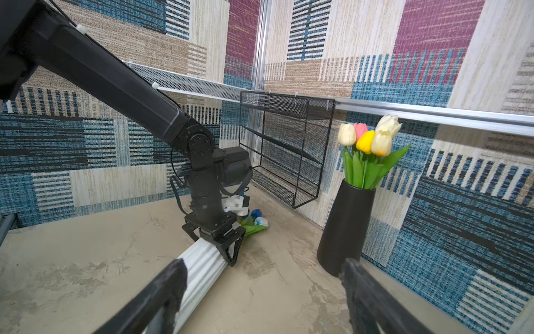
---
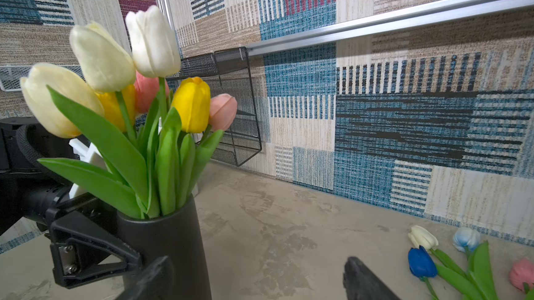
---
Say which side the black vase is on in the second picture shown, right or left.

left

